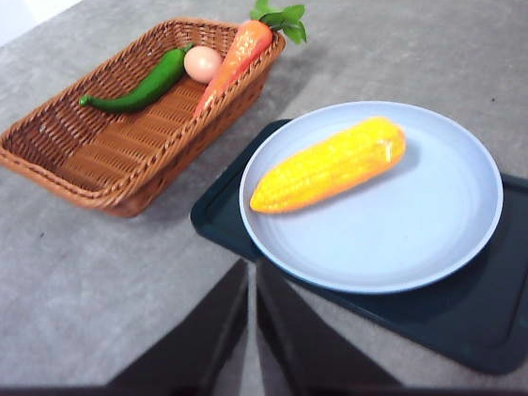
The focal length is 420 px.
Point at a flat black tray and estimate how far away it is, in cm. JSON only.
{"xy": [496, 322], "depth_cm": 26.6}
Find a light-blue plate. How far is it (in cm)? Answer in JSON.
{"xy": [430, 228], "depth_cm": 32.1}
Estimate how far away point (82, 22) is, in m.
0.799
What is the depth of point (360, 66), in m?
0.510
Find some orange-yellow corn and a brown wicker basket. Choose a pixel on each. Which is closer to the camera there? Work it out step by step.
Orange-yellow corn: at (329, 166), depth ~ 33.3 cm
Brown wicker basket: at (121, 156), depth ~ 45.9 cm
Depths: 33.3 < 45.9
Answer: orange-yellow corn
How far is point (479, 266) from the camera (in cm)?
29.6
